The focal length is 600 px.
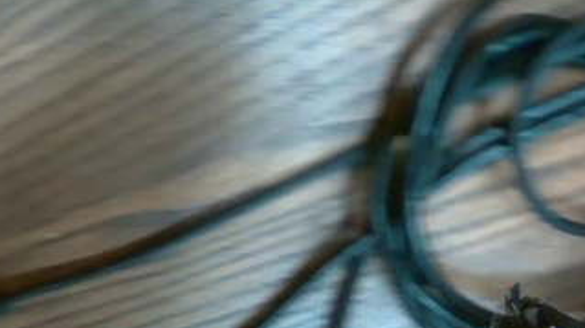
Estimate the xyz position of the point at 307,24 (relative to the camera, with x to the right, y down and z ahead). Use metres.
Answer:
(0.004, -0.042, 0.179)

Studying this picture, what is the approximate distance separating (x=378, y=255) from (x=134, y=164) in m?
0.082

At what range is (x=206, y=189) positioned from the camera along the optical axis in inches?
7.26

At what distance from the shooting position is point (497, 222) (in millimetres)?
201

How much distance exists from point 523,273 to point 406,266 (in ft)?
0.167

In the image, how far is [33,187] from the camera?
176mm

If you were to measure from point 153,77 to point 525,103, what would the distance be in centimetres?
10.7

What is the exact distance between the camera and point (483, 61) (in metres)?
0.176

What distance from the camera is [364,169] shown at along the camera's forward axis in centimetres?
19.1

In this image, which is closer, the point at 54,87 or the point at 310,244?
the point at 54,87

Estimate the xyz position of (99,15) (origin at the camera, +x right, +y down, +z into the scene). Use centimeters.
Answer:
(-5.7, -4.4, 16.9)

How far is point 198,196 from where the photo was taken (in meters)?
0.185

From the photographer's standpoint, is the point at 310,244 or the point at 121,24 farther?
the point at 310,244

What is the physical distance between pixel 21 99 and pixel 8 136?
12 millimetres

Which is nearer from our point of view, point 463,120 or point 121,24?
point 121,24

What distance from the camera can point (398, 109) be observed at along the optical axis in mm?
188

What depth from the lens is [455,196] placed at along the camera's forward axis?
0.645 ft

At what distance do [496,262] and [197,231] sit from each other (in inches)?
3.81

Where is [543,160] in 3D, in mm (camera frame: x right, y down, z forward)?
(78, -2, 199)

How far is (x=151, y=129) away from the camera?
0.178m

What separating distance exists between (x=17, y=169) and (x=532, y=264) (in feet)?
0.546
